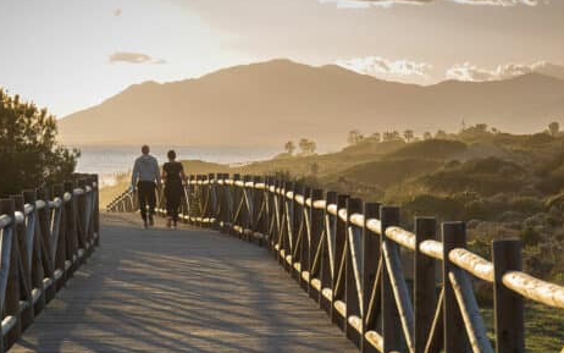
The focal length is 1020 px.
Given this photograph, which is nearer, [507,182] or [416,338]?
[416,338]

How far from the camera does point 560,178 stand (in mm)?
48185

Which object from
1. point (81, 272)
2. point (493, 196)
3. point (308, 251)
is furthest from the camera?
point (493, 196)

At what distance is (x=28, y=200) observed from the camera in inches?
423

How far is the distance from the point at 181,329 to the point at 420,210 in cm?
2764

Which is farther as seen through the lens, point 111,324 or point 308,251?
point 308,251

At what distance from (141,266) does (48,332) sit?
19.0 ft

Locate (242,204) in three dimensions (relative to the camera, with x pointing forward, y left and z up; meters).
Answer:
(21.61, 0.83, -0.59)

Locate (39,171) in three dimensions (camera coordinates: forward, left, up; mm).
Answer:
(25558, 5992, 126)

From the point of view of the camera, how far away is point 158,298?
487 inches

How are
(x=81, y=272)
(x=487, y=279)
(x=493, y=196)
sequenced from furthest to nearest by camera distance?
(x=493, y=196) > (x=81, y=272) > (x=487, y=279)

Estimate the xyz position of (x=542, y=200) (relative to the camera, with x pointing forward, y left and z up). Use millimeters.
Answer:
(39185, -10058, -944)

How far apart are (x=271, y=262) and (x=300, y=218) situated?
9.49 feet

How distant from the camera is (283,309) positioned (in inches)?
450

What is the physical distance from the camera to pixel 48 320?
1078cm

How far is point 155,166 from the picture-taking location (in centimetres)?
2272

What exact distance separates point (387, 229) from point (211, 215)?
1836cm

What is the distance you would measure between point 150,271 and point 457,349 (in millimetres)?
9460

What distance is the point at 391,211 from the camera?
8095 millimetres

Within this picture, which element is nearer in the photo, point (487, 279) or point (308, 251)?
point (487, 279)

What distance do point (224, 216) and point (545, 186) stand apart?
26.3 metres

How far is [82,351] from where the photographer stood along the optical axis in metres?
9.11

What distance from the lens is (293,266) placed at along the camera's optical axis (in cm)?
1402
